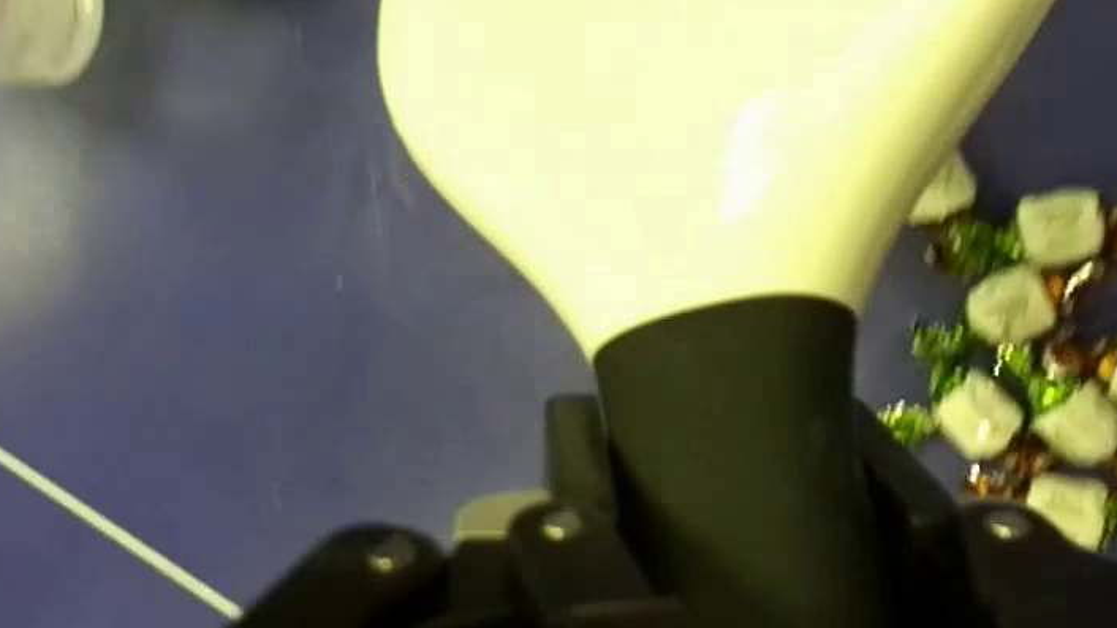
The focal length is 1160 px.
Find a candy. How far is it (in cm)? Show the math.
Location: (1081, 421)
Edges: (1054, 455), (1111, 402)
Apparent size = √((1111 - 1054)² + (455 - 402)²) = 78 px
True size ≈ 2.2 cm
Depth = focal length × true size / apparent size = 1160 × 2.2 / 78 = 32.7 cm
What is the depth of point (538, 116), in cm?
14.8
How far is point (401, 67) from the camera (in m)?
0.157
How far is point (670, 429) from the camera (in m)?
0.137
